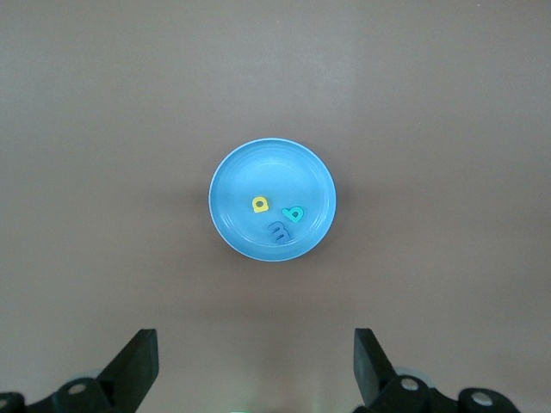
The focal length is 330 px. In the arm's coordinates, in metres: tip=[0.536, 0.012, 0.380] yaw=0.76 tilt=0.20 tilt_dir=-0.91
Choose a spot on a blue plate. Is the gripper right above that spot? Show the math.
Blue plate: at (272, 197)
Going straight down, the gripper lands at: (276, 181)
Offset right in the image ≈ -0.006 m
Offset up in the image ≈ -0.024 m
Image right, in the arm's axes = (cos(yaw), sin(yaw)) = (cos(0.76), sin(0.76)) = (0.725, 0.689)
Image up, in the arm's axes = (-sin(yaw), cos(yaw)) = (-0.689, 0.725)
Move = offset right × image right + offset up × image up = -0.006 × (0.725, 0.689) + (-0.024) × (-0.689, 0.725) = (0.012, -0.022) m
Goal = tip + move = (0.536, 0.012) + (0.012, -0.022) = (0.548, -0.010) m
Distance to move = √(0.012² + (-0.022)²) = 0.025 m
Lined up (within 0.02 m)? 0.025 ≥ 0.02, so no
